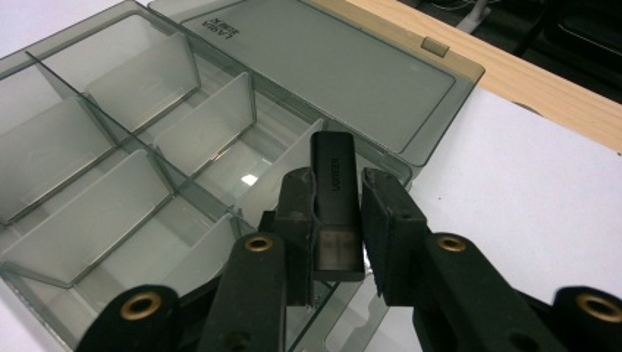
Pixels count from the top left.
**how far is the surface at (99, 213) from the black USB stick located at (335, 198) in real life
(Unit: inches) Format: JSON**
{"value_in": 4.1}

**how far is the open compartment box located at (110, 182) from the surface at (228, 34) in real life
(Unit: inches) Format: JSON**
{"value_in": 6.0}

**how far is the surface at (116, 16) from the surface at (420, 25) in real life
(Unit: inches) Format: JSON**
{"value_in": 10.1}

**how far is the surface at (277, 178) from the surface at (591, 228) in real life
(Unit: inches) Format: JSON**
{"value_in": 7.2}

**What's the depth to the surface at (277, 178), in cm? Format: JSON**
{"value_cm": 14.1}

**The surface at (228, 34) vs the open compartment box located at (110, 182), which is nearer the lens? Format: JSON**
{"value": "open compartment box located at (110, 182)"}

